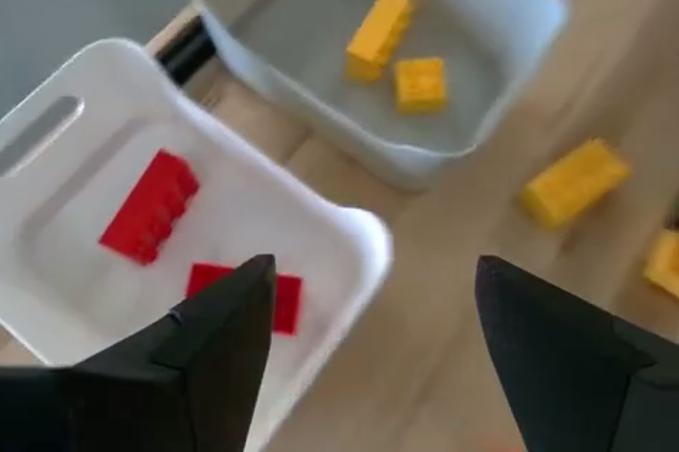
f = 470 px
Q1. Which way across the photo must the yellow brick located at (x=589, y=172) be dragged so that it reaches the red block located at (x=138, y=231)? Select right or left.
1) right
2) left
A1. 2)

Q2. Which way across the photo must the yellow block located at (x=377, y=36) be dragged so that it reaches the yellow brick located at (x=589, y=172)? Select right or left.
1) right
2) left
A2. 1)

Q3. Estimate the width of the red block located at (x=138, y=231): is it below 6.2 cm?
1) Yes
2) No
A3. 1)

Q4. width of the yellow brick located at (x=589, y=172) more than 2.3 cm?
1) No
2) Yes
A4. 2)

